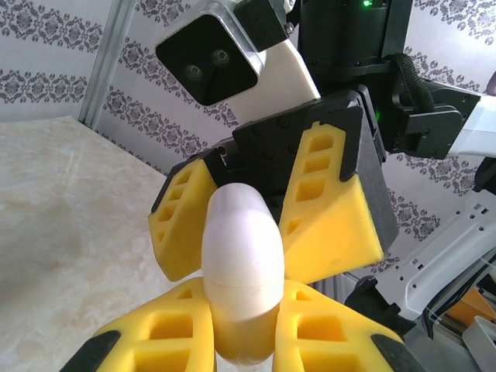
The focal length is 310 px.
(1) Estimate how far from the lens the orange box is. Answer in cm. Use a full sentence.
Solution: Measured from the camera, the orange box is 80.9 centimetres away.
